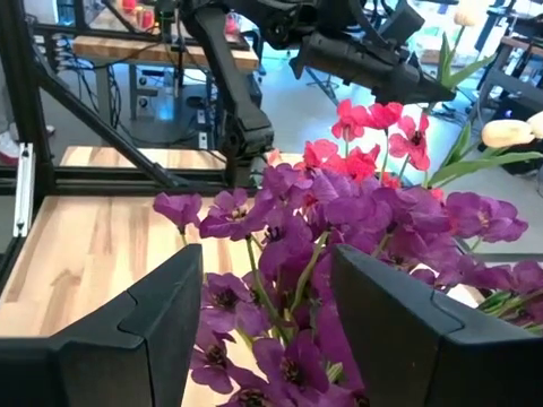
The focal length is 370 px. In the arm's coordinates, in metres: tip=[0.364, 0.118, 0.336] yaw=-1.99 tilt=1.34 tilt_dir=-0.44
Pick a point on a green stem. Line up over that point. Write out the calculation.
Green stem: pixel (304, 277)
Spot straight below the gripper: (254, 375)
Gap right in the image ≈ 0.019 m
Gap up in the image ≈ 0.028 m
Image right, in the arm's axes = (cos(yaw), sin(yaw)) = (cos(-1.99), sin(-1.99)) = (-0.407, -0.913)
Image up, in the arm's axes = (-sin(yaw), cos(yaw)) = (0.913, -0.407)
Move = gap right × image right + gap up × image up = 0.019 × (-0.407, -0.913) + 0.028 × (0.913, -0.407) = (0.018, -0.029) m
New position = tip + move = (0.364, 0.118) + (0.018, -0.029) = (0.382, 0.089) m
Length of the move = √(0.018² + (-0.029)²) = 0.034 m
Lined up before moving (within 0.02 m)? 0.034 ≥ 0.02, so no
